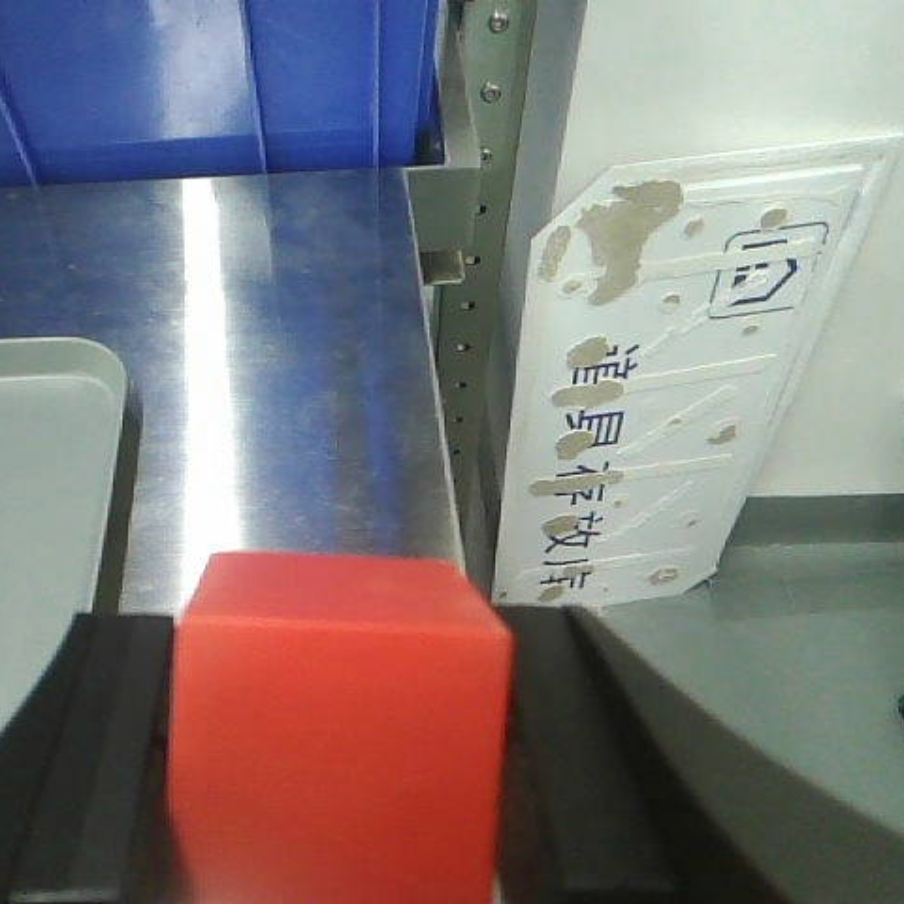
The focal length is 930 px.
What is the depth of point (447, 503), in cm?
37.2
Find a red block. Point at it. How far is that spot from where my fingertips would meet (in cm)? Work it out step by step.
Where the fingertips would meet: at (329, 653), depth ~ 12.0 cm
Red block: at (341, 678), depth ~ 8.4 cm
Forward = object depth - fingertip depth = 8.4 - 12.0 = -3.6 cm
Right of the fingertips ~ 0.1 cm
Down from the fingertips ~ -0.7 cm
Total distance = sqrt(forward**2 + right**2 + down**2) = sqrt((-3.6)**2 + 0.1**2 + (-0.7)**2) = 3.7 cm
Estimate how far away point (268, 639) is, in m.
0.083
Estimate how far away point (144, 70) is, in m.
0.492
